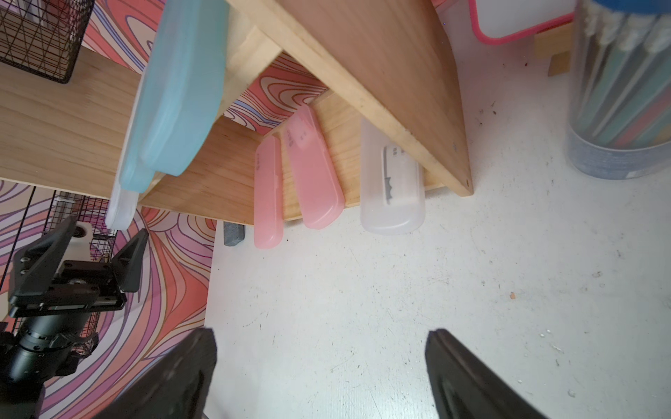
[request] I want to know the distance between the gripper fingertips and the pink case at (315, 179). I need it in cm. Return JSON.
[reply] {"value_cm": 28.6}
